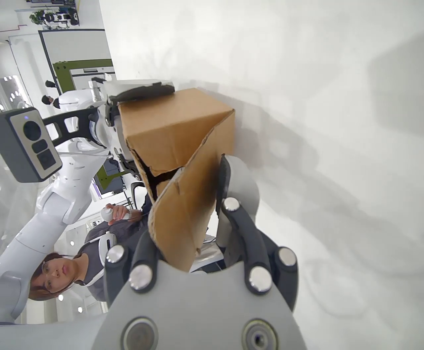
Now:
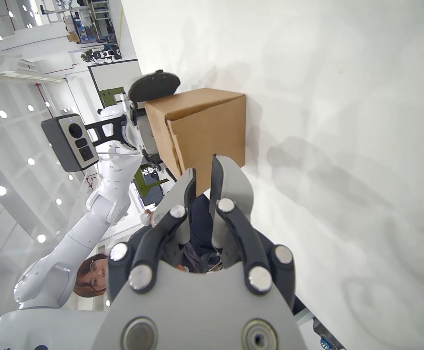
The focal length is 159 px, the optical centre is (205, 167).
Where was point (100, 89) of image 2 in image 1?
[52, 61]
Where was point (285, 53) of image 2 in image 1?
[308, 90]
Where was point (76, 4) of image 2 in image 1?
out of view
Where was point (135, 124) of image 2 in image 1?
[112, 124]
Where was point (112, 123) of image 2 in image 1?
[78, 116]
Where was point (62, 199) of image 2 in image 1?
[2, 185]
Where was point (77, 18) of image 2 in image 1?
out of view
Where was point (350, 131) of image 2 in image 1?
[357, 181]
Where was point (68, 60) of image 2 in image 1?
[13, 20]
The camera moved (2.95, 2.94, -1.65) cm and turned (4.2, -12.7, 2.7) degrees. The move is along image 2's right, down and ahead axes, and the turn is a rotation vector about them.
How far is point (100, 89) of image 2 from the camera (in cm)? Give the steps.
Same point in image 1: (52, 61)
Lens distortion: too large to triangulate
Depth ~ 140.7 cm
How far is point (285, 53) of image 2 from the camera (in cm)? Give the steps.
Same point in image 1: (308, 90)
Lens distortion: too large to triangulate
Depth ~ 9.8 cm
